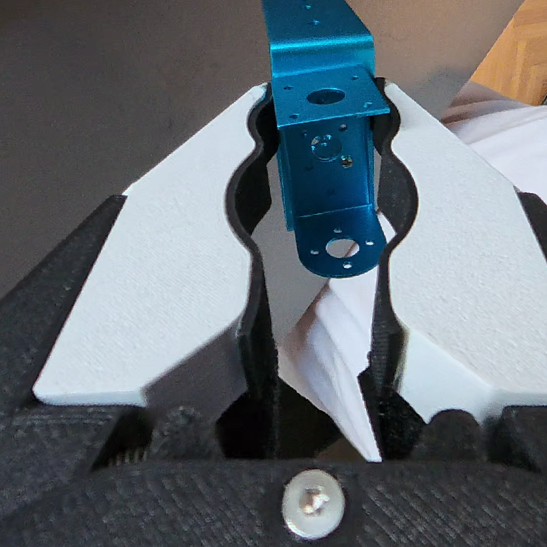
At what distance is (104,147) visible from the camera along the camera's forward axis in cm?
24.2

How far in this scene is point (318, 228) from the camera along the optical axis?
140mm

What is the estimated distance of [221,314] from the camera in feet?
0.255

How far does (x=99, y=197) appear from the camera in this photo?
0.255m

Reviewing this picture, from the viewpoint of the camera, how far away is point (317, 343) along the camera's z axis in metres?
0.398

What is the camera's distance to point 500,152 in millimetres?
364

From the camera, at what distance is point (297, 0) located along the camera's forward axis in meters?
0.137

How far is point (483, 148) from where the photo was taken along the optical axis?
374 mm

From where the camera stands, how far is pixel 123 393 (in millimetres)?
72
